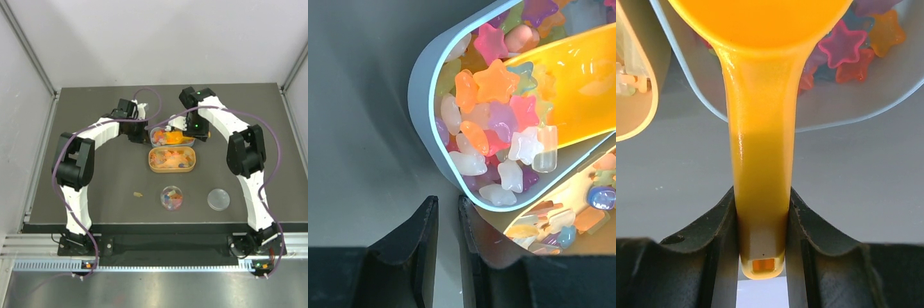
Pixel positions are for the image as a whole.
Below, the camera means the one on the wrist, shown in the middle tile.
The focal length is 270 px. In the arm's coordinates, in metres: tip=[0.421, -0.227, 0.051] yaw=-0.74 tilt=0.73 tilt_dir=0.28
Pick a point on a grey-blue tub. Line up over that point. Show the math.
Grey-blue tub: pixel (422, 91)
Where the gripper would land: (428, 185)
Gap right in the image ~ -0.015 m
Gap up in the image ~ 0.058 m
Image right, in the arm's axes = (cos(yaw), sin(yaw)) = (cos(-0.74), sin(-0.74)) = (0.738, -0.674)
Image up, in the arm's axes = (-sin(yaw), cos(yaw)) = (0.674, 0.738)
Move = gap right * image right + gap up * image up = -0.015 * (0.738, -0.674) + 0.058 * (0.674, 0.738) = (0.028, 0.053) m
Target = tip + move = (0.421, -0.227) + (0.028, 0.053) = (0.449, -0.174) m
Distance to move = sqrt(0.028**2 + 0.053**2) = 0.060 m
Lined up before moving (within 0.02 m)? 0.060 >= 0.02, so no
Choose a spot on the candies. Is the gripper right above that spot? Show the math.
Candies: pixel (498, 104)
Where the gripper would land: (428, 185)
Gap right in the image ~ 0.025 m
Gap up in the image ~ 0.051 m
Image right, in the arm's axes = (cos(yaw), sin(yaw)) = (cos(-0.74), sin(-0.74)) = (0.738, -0.674)
Image up, in the arm's axes = (-sin(yaw), cos(yaw)) = (0.674, 0.738)
Move = gap right * image right + gap up * image up = 0.025 * (0.738, -0.674) + 0.051 * (0.674, 0.738) = (0.053, 0.021) m
Target = tip + move = (0.421, -0.227) + (0.053, 0.021) = (0.474, -0.206) m
Distance to move = sqrt(0.053**2 + 0.021**2) = 0.057 m
Lined up (within 0.02 m)? 0.057 >= 0.02, so no
